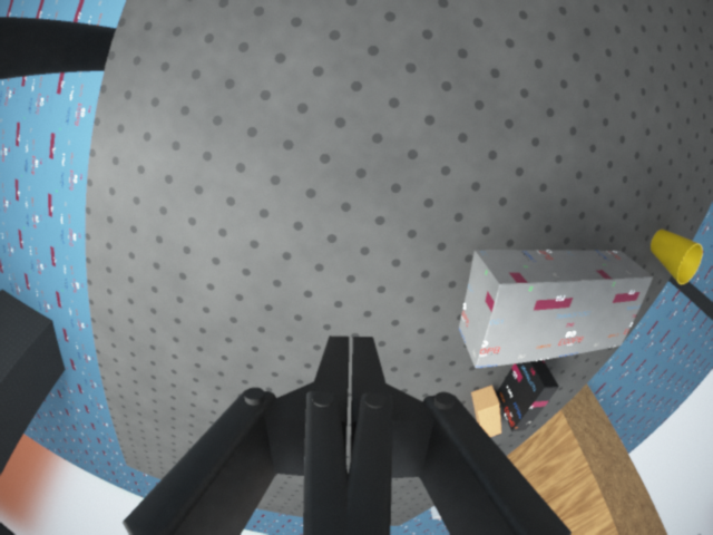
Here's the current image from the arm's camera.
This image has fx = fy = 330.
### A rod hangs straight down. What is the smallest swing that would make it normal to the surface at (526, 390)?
roughly 90°

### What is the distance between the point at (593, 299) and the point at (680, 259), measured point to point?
roughly 0.144 m

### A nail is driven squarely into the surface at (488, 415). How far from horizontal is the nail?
roughly 89°

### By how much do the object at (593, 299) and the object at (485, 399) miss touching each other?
roughly 0.104 m

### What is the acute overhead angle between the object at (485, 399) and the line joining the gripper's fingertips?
roughly 68°

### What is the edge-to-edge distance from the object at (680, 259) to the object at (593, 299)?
roughly 0.051 m

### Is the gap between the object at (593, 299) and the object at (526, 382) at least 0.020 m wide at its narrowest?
yes

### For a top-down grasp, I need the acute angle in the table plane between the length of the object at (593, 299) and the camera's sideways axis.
roughly 0°

